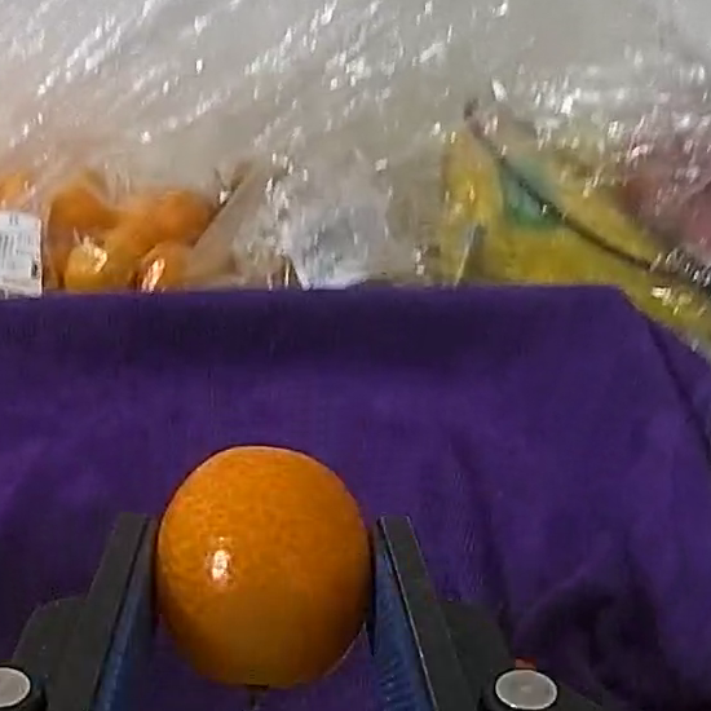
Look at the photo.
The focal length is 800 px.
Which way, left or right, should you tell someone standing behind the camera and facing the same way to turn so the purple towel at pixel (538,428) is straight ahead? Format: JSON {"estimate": "right"}
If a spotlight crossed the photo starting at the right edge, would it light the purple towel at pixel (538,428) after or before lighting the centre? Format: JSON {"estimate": "before"}
